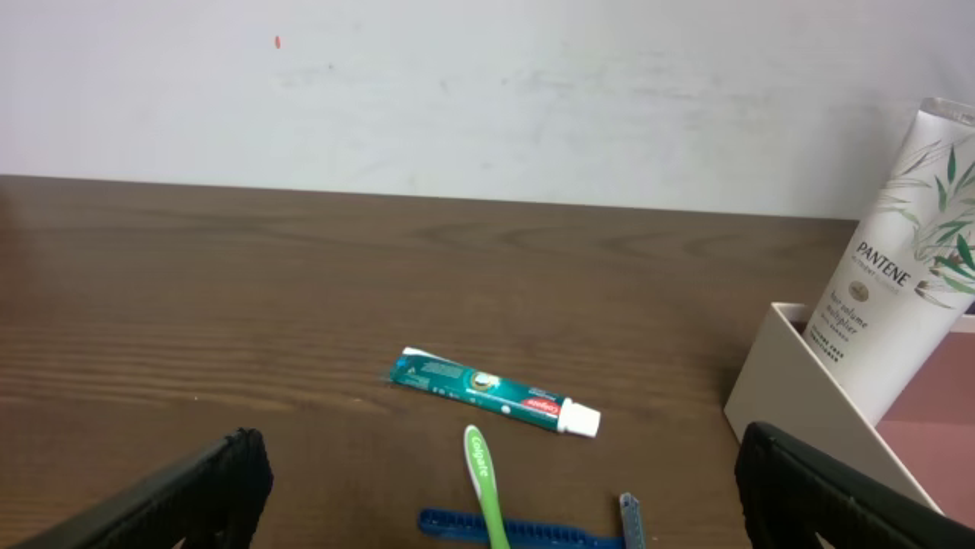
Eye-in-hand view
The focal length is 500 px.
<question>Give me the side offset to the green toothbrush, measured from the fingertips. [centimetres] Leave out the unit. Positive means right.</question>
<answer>-0.8</answer>
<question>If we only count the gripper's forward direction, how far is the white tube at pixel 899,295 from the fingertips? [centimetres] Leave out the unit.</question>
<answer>12.6</answer>
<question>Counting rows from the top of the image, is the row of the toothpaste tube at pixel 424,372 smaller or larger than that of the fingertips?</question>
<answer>Smaller.</answer>
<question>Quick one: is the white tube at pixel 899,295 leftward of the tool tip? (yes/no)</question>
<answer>No.</answer>
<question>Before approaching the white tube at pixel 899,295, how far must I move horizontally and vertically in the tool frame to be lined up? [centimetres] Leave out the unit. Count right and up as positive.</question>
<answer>[18.7, -3.4]</answer>
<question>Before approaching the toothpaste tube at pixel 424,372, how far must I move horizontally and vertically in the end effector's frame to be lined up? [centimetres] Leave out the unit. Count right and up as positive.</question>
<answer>[-4.5, -13.3]</answer>
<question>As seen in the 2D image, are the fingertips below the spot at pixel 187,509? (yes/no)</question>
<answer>No.</answer>
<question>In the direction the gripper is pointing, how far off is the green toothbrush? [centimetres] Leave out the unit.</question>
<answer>13.7</answer>
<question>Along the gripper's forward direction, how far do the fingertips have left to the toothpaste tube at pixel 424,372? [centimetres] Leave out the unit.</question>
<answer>20.1</answer>
